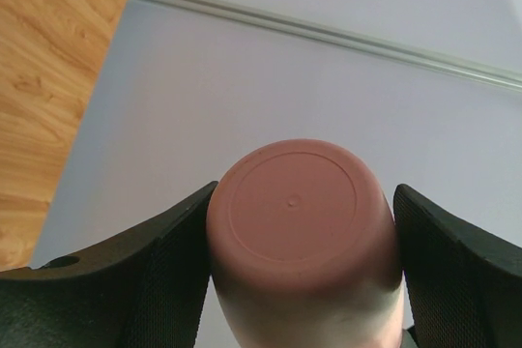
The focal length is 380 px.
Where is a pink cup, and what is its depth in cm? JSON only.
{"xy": [302, 234], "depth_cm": 11.3}
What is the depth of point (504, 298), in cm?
6.7
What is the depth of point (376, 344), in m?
0.130
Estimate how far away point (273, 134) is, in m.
0.783
